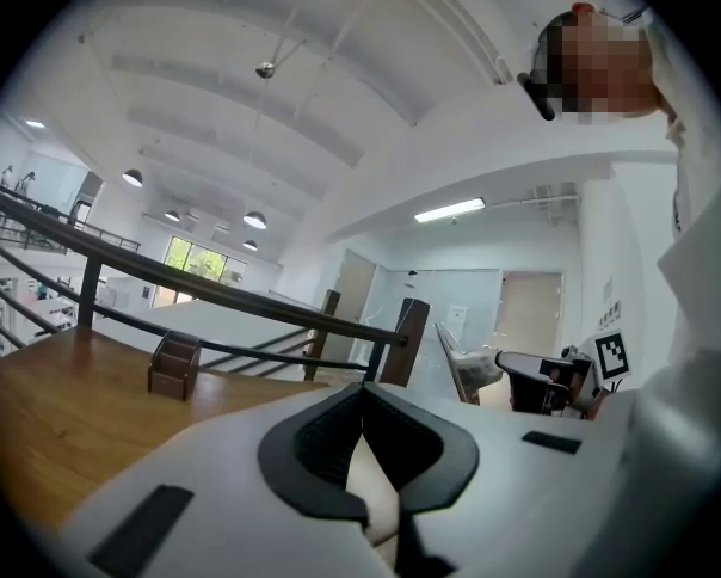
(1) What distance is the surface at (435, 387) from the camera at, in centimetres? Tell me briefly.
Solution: Maybe 277 centimetres.
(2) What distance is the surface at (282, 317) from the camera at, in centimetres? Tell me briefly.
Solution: Maybe 69 centimetres.
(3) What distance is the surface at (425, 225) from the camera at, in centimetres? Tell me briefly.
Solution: Maybe 384 centimetres.
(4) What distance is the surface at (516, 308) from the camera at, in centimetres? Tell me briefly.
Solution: Maybe 222 centimetres.
